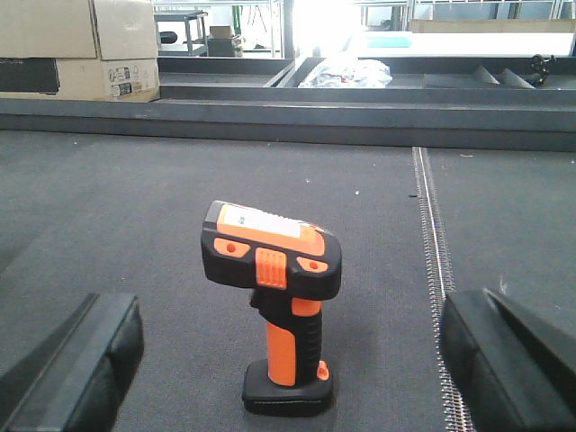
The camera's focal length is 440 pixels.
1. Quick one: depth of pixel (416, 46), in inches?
80.5
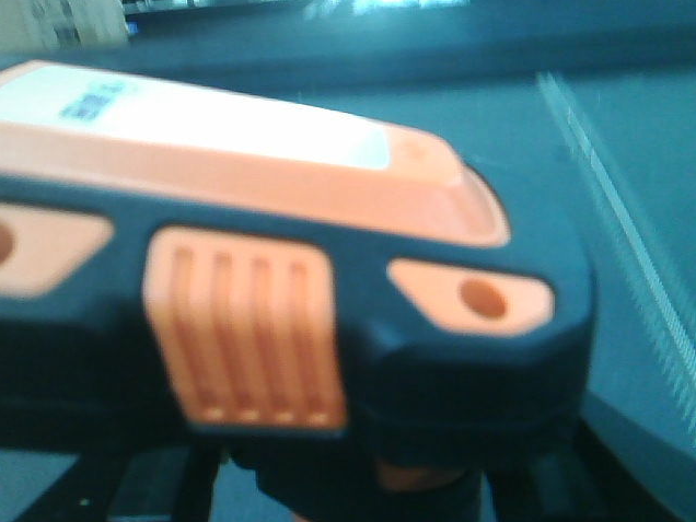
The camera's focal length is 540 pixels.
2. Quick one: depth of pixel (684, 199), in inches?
15.6
